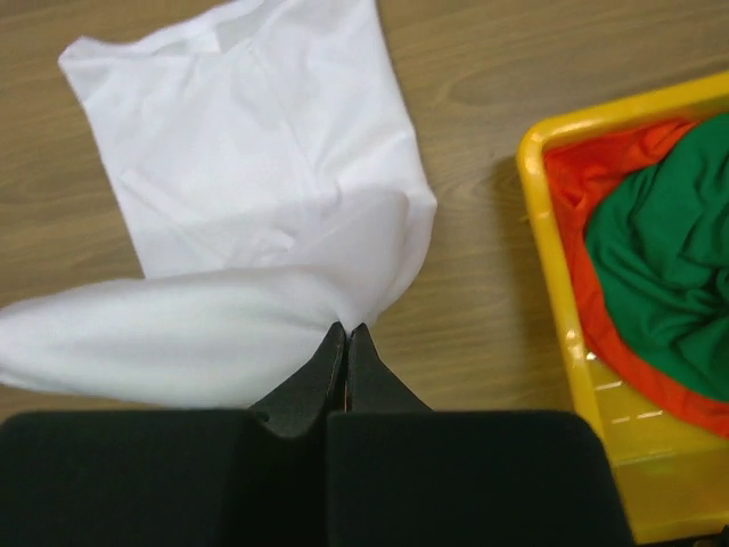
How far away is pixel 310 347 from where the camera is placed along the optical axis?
158 mm

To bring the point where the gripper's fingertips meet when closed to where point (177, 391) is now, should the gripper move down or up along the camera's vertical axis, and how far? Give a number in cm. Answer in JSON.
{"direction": "down", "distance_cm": 2.7}

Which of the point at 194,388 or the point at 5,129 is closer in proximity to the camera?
the point at 194,388

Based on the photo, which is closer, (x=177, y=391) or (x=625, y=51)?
(x=177, y=391)

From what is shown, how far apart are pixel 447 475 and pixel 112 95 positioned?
0.402 meters

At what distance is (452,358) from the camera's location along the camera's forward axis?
32.2 centimetres

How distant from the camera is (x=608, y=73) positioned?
11.69 inches

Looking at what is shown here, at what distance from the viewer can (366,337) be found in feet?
0.432

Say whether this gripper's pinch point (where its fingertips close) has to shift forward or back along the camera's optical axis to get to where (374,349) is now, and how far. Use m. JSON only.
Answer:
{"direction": "back", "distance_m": 0.028}

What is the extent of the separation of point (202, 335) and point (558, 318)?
19.0 centimetres

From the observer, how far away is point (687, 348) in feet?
0.912

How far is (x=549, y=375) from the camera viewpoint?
12.35 inches

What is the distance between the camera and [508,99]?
1.004 ft

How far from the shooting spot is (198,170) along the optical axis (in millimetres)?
337

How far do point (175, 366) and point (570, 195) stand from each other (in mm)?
247

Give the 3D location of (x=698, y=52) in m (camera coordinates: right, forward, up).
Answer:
(0.217, 0.289, 0.146)

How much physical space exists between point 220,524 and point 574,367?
0.836 feet

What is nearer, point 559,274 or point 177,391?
point 177,391

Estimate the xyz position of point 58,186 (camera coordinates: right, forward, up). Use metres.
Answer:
(-0.247, 0.353, 0.071)

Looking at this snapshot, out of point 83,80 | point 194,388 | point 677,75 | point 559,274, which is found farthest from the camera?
point 83,80

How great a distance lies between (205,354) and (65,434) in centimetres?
14.3

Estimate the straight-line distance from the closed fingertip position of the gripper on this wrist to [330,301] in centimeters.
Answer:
1.3

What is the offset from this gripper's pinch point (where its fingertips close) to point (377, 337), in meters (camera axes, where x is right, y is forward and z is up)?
(0.013, 0.179, -0.026)

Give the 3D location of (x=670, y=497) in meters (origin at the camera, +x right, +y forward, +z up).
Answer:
(0.197, 0.288, -0.144)

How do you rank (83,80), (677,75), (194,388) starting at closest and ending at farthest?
(194,388) → (677,75) → (83,80)

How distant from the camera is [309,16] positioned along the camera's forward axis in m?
0.320

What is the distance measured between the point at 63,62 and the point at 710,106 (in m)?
0.447
